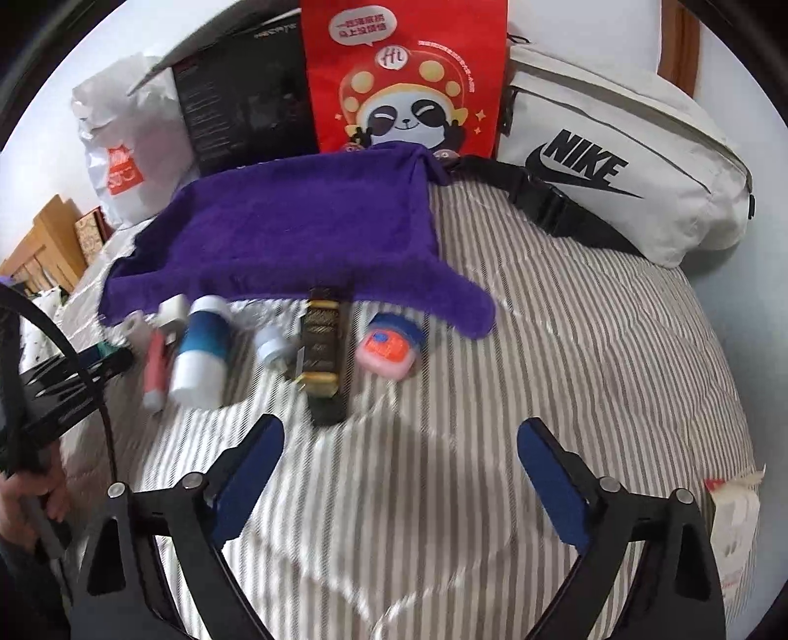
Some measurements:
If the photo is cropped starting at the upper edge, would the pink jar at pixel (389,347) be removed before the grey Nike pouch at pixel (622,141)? No
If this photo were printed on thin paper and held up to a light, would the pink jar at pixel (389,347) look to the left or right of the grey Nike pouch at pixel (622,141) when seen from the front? Left
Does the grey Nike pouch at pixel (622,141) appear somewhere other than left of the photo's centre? Yes
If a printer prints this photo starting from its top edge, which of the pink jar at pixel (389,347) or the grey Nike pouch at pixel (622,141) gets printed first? The grey Nike pouch
